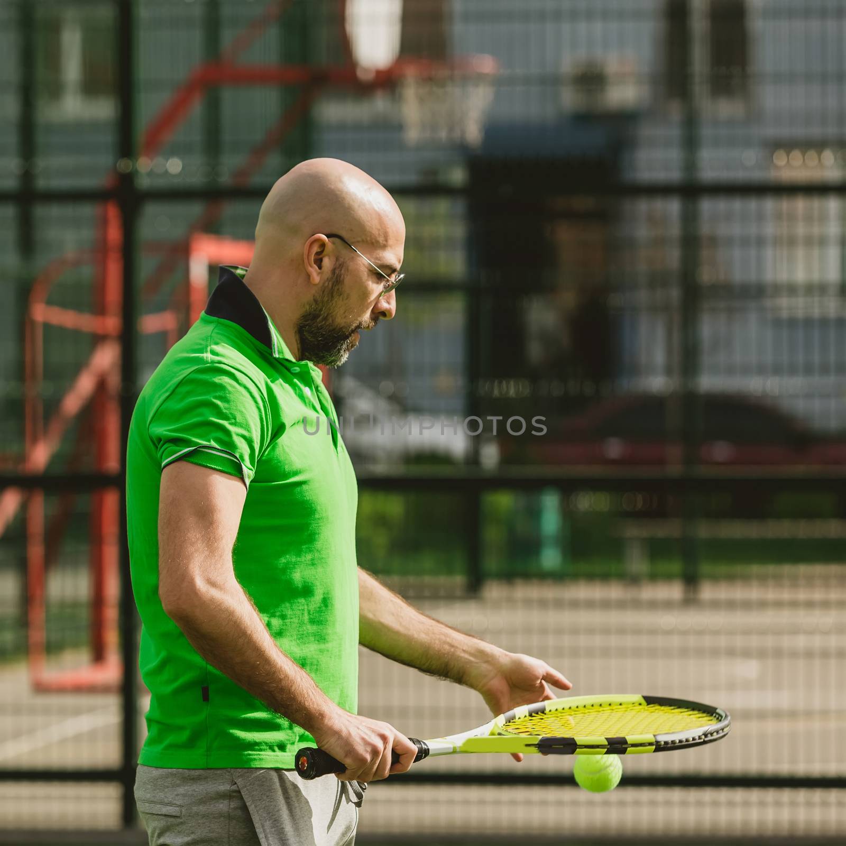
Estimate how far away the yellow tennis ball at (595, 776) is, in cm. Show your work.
Opposite edges: (573, 772), (622, 772)
Physical size ≈ 11.5 cm
Size in pixels = 622 - 573 = 49 px
Focal length ≈ 2630 px
Distance = focal length * physical size / size in pixels = 2630 * 11.5 / 49 = 617.2 cm
